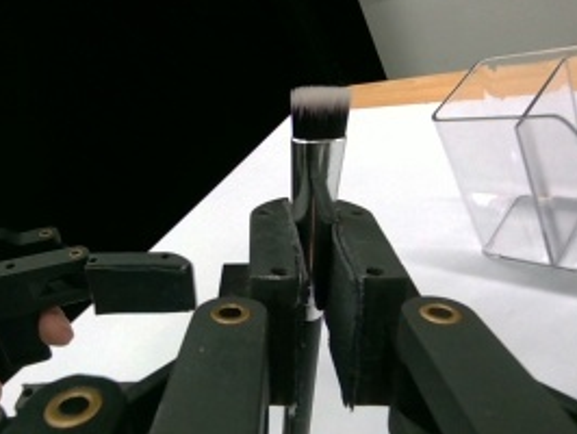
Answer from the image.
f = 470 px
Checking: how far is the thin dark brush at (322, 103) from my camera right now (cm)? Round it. 9 centimeters
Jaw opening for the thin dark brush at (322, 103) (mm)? 11 millimeters
